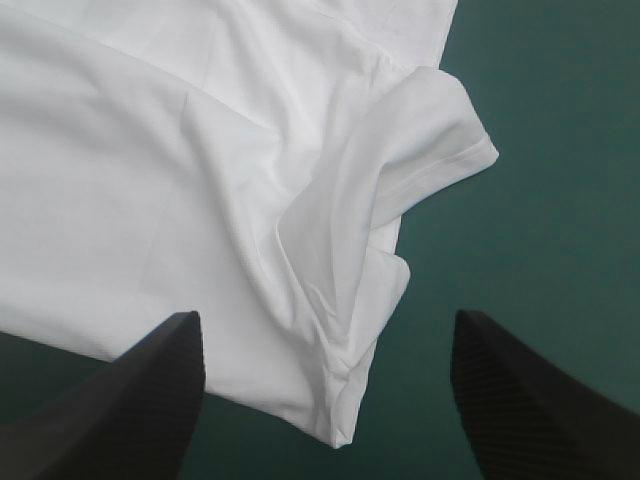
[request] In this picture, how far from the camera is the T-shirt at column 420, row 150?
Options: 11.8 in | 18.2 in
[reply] 11.8 in
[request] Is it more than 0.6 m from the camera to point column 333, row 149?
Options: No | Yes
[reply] No
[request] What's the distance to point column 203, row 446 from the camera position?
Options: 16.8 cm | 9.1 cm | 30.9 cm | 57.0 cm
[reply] 30.9 cm
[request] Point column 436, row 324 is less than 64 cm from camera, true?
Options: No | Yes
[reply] Yes
